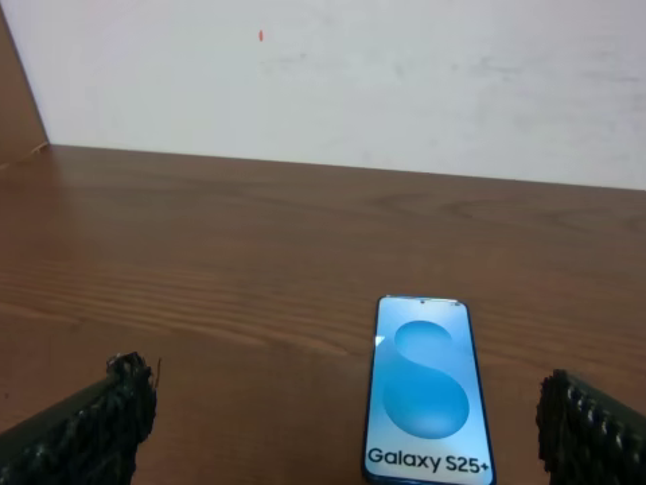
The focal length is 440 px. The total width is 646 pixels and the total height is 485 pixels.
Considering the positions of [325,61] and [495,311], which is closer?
[495,311]

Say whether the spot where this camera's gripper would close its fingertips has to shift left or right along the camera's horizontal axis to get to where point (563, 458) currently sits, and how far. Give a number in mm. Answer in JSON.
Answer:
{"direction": "right", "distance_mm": 47}

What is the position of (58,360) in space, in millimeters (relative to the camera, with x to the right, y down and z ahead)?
(-193, 86, 328)

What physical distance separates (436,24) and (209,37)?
28.8cm

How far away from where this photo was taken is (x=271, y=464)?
257 millimetres

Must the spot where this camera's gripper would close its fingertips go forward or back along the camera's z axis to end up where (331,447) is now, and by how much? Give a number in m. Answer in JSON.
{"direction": "forward", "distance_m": 0.170}

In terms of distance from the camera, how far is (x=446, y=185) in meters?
0.579

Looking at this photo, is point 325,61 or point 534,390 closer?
point 534,390

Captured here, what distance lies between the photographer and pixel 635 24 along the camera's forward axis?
473 mm

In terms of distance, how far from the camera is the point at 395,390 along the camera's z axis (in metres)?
0.289

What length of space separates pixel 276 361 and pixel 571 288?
0.901ft

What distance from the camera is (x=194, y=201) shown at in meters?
0.538

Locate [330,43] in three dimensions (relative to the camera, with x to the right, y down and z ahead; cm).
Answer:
(1.0, -24.8, 54.6)

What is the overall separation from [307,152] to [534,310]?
0.381 m

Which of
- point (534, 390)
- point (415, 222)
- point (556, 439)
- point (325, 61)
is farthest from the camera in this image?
point (325, 61)

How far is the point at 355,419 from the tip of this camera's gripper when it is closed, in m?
0.203

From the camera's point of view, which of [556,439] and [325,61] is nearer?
[556,439]

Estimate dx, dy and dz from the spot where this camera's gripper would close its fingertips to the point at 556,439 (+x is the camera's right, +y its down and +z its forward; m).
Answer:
(0.047, 0.009, -0.003)

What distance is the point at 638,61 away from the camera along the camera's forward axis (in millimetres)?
491

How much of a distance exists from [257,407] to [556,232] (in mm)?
374

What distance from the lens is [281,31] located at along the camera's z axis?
1.803 ft

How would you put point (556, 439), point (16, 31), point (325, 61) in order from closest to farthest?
point (556, 439), point (325, 61), point (16, 31)

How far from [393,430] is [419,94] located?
43.0cm

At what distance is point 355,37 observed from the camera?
1.759ft

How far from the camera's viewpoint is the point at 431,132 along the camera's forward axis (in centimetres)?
58.0

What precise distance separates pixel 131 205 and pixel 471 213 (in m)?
0.406

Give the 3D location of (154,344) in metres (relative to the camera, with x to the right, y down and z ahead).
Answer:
(-0.129, 0.078, 0.341)
